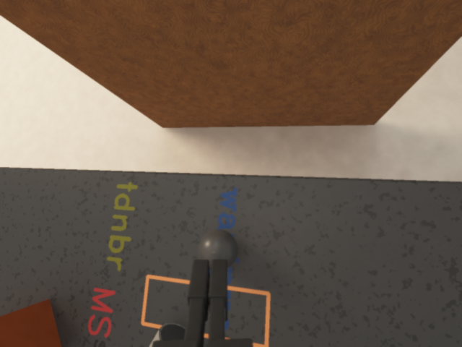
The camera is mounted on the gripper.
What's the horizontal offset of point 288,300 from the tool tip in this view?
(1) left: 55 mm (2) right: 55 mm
2
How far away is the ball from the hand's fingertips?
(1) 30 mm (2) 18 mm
1
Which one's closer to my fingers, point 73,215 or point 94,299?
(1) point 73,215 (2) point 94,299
2
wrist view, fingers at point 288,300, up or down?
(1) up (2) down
2
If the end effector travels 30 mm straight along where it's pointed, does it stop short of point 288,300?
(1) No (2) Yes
1
